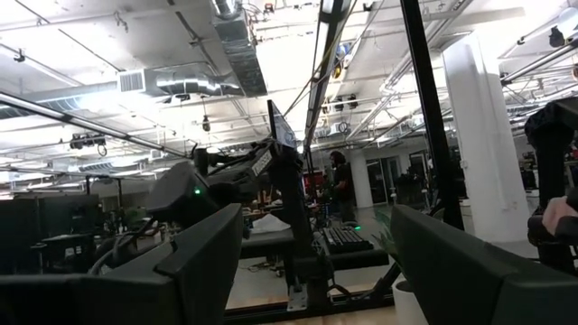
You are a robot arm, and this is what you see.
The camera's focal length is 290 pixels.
Which has the lower depth value, pixel (428, 105) or pixel (538, 25)? Return JSON.
=> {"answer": "pixel (428, 105)"}
What's the distance from my viewpoint to pixel (166, 255), in m? Return JSON.
=> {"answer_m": 0.067}
depth from camera for pixel (236, 29)
I need it in m. Return JSON.
=> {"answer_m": 2.593}
Can you tell how far pixel (475, 249) is from the camera, in m? Return JSON.
=> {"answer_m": 0.069}
Between pixel (475, 249) and pixel (236, 29), what's the distance, in m? Return JSON.
=> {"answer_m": 2.860}
For pixel (124, 46) and pixel (341, 266), which is farther from the camera? Return JSON.
=> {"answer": "pixel (124, 46)"}
